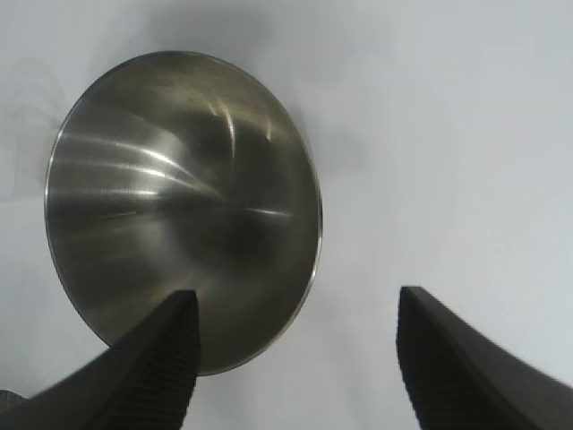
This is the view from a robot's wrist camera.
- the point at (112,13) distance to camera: 39.9 centimeters
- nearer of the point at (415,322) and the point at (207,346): the point at (415,322)
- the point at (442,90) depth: 32.6 centimeters
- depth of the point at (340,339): 34.8 centimeters
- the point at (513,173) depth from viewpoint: 31.4 centimeters
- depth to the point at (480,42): 31.9 centimeters
